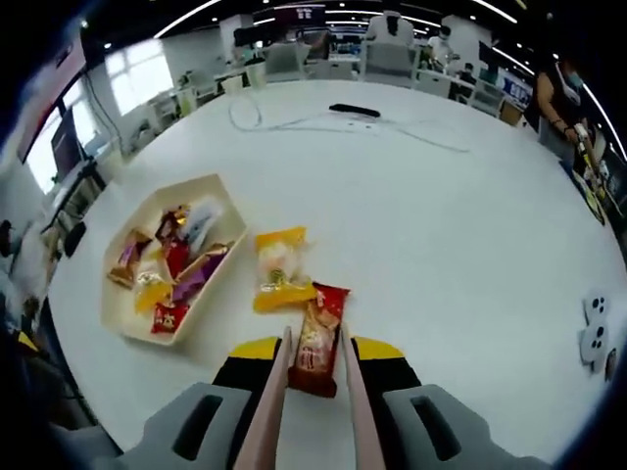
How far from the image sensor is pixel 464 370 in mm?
110

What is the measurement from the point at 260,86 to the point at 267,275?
2.787ft

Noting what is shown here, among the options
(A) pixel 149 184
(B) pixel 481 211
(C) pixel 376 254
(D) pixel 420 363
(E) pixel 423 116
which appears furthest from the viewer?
(E) pixel 423 116

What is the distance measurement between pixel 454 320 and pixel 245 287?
18.0 cm

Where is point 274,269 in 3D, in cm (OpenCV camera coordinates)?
(-3.2, 2.0, 15.9)

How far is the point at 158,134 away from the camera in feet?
9.576

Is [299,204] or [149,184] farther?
[149,184]

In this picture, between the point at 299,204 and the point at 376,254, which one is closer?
the point at 376,254

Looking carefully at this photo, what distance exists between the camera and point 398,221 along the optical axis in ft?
0.663

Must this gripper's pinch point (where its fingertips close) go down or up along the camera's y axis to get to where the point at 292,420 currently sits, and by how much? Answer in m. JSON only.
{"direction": "down", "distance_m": 0.068}

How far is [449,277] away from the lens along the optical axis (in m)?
0.160

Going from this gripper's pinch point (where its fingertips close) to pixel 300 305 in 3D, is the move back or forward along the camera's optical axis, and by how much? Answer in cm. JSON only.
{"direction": "forward", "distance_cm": 2.9}

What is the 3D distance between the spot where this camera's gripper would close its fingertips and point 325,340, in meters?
0.010

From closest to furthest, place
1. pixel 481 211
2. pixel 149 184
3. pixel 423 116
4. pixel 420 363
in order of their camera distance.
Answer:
pixel 420 363
pixel 481 211
pixel 149 184
pixel 423 116

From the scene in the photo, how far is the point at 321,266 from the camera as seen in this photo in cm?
17.7

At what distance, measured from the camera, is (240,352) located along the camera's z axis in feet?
0.267

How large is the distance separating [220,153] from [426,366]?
0.415 meters

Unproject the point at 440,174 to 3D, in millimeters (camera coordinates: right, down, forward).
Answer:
(178, -99, 250)

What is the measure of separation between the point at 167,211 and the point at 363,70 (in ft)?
5.497

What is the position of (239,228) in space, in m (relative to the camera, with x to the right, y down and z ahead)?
(-0.068, -0.013, 0.175)

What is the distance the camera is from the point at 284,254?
0.541 ft

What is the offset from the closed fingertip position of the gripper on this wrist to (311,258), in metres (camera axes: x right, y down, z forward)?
(-0.016, -0.042, 0.055)

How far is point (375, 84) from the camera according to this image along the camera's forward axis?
25.34 inches

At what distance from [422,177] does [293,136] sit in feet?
0.739

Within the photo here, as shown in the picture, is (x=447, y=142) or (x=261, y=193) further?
(x=447, y=142)

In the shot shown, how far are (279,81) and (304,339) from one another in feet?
6.744

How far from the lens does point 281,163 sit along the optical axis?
0.279 m
